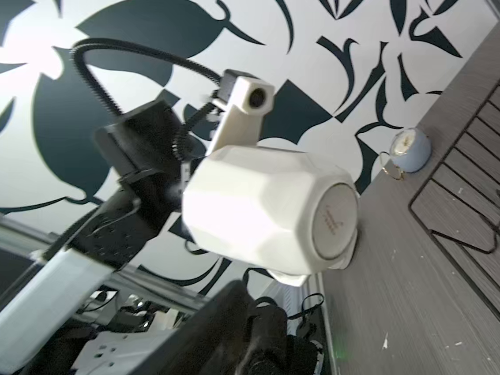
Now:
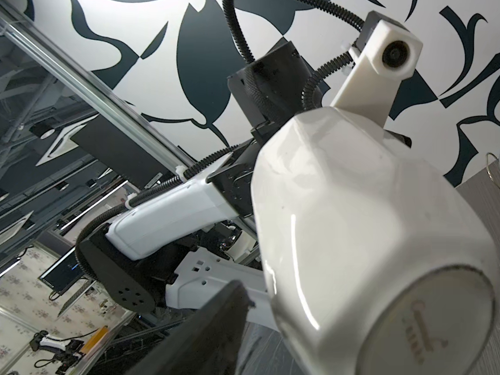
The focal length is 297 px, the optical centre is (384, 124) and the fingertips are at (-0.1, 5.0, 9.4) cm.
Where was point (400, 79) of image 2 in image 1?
[262, 114]
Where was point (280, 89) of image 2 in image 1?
[153, 139]
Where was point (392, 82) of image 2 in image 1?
[257, 118]
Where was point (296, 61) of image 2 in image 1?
[169, 115]
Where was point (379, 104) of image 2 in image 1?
[250, 135]
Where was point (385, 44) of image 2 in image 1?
[250, 92]
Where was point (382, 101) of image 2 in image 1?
[252, 133]
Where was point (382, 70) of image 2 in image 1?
[250, 111]
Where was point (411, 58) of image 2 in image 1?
[268, 98]
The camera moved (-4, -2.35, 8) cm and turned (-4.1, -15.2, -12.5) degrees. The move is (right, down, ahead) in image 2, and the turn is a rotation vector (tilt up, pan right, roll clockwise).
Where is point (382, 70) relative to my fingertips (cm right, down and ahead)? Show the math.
In image 1: (250, 111)
Lens distortion: small
Corrected for the turn = (250, 111) rotated by (4.1, 15.2, 12.5) degrees = (343, 73)
Disparity in x = 343 - 382 = -39 px
Pixels from centre = 343 - 384 = -41 px
Depth = (focal length * move right - pixels from centre * move ahead) / disparity = (297 * (-4) - (-41) * 8) / (-39) = (-1188 - (-328)) / (-39) = -860 / (-39) = 22.1 cm
Right of the camera: about -0.2 cm
Down from the camera: about -3.7 cm
From the fingertips = (right, down, depth) - fingertips = (-0.2, -3.7, 22.1) - (-0.1, 5.0, 9.4) = (-0.1, -8.7, 12.7) cm
Would closing now pinch that exact spot? no
